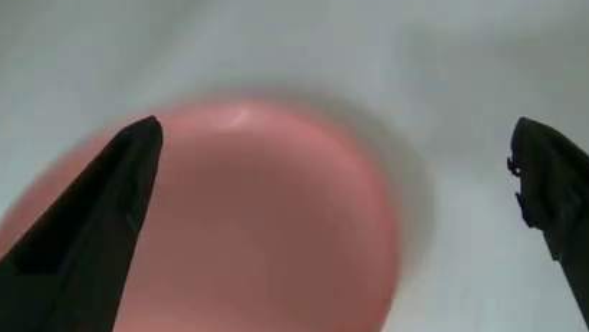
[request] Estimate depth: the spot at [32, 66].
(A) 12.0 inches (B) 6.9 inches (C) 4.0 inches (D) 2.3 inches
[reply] (A) 12.0 inches
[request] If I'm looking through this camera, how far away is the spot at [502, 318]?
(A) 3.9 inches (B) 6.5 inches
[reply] (B) 6.5 inches
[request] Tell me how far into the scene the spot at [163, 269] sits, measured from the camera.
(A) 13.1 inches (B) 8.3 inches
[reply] (B) 8.3 inches
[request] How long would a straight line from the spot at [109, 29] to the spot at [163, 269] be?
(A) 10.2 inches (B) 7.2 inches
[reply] (B) 7.2 inches
